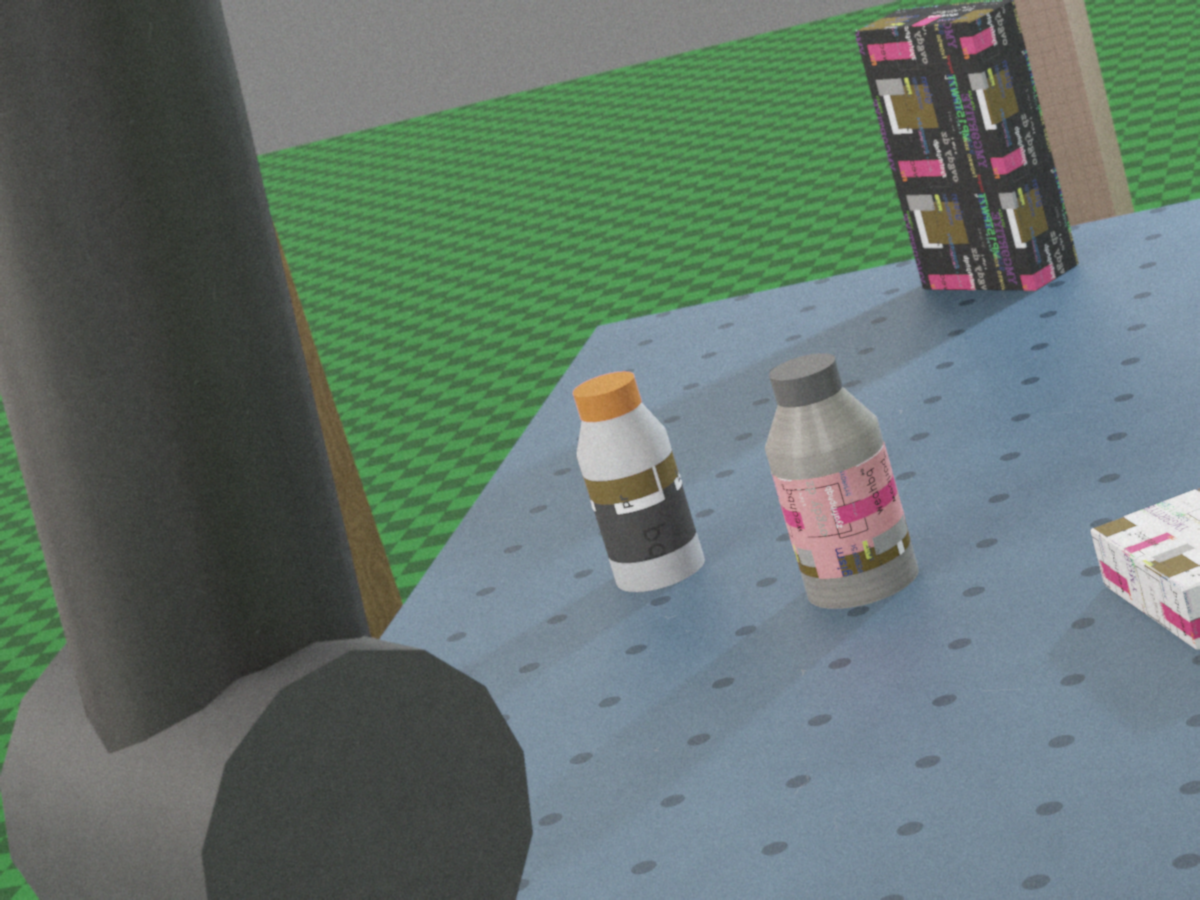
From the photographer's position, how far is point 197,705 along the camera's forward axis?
759 mm

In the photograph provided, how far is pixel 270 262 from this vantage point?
761mm

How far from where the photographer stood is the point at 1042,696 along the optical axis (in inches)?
43.59

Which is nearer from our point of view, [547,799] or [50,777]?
[50,777]

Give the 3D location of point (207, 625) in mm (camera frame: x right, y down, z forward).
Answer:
(-105, 47, 755)

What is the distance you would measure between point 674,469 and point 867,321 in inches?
13.27

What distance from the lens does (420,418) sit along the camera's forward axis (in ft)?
13.06

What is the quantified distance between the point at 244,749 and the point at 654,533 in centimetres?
60.2

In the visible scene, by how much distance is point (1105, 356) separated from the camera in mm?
1460

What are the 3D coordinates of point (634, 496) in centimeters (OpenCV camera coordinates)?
(1.6, 2.2, 132.0)

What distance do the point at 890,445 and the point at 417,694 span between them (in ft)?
2.26

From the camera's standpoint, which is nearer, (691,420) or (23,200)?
(23,200)

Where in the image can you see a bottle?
(634, 486)

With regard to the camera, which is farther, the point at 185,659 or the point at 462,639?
the point at 462,639

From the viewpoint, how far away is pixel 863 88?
5138 mm

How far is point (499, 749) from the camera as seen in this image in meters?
0.79

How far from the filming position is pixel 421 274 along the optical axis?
188.32 inches

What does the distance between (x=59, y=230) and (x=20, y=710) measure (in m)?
0.17
